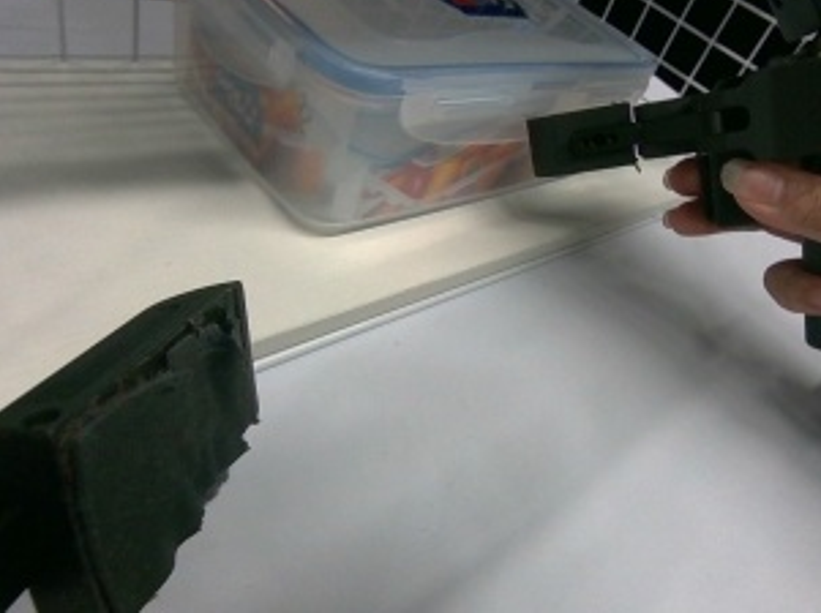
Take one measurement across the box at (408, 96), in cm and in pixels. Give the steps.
True size ≈ 19.8 cm
Opposite edges: (189, 96), (636, 96)
Apparent size = 636 - 189 = 447 px
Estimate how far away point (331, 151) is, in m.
0.194
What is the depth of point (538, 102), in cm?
23.9
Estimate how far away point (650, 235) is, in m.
0.340
